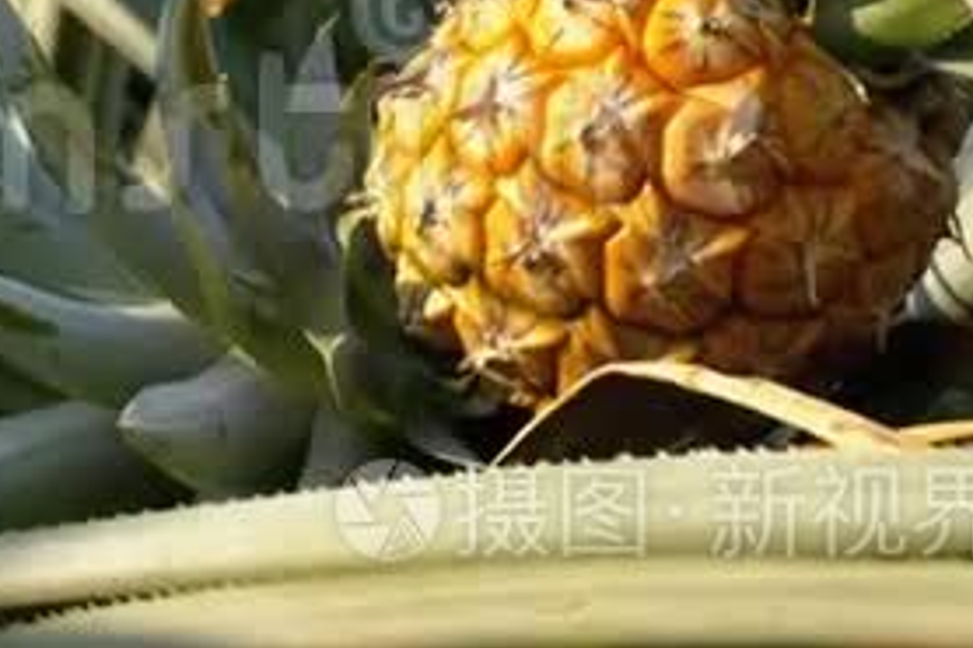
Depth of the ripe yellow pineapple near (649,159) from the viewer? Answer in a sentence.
I'd estimate 1.017 m.
